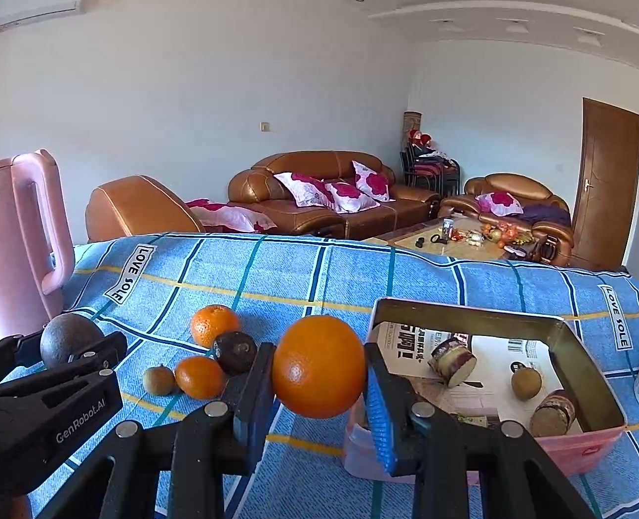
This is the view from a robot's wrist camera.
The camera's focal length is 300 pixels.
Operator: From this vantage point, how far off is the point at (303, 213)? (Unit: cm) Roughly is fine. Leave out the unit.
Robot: 205
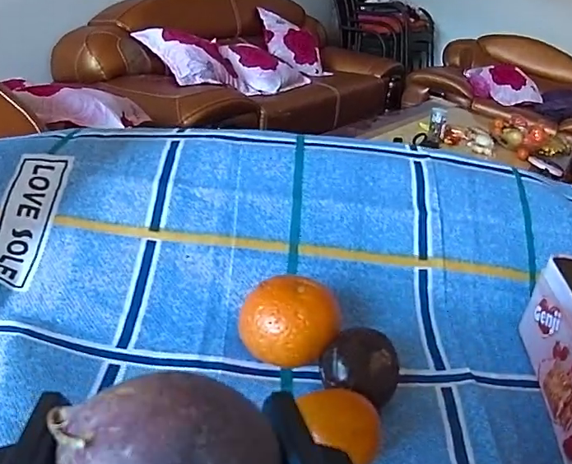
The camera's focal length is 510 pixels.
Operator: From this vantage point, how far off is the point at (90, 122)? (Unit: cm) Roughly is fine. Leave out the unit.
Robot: 124
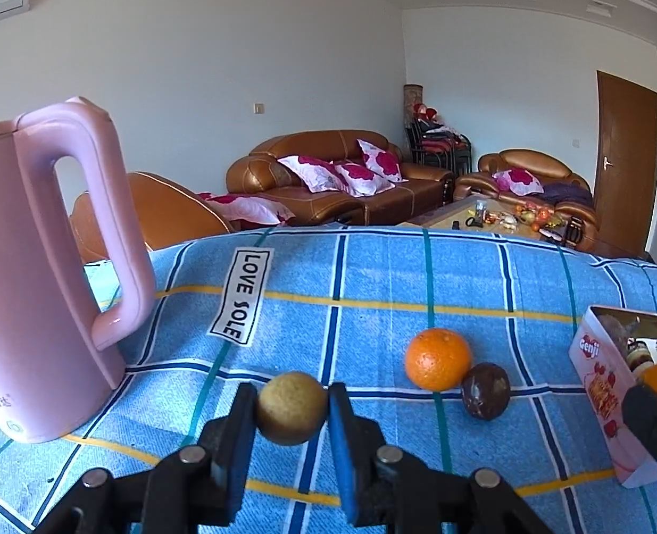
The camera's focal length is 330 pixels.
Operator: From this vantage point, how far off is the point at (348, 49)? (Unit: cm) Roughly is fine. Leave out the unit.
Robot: 301
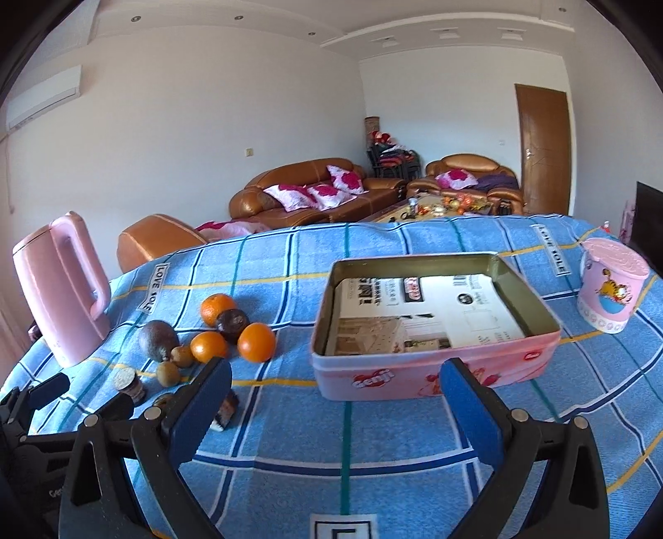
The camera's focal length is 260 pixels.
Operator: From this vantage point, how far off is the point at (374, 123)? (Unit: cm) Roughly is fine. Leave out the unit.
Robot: 381
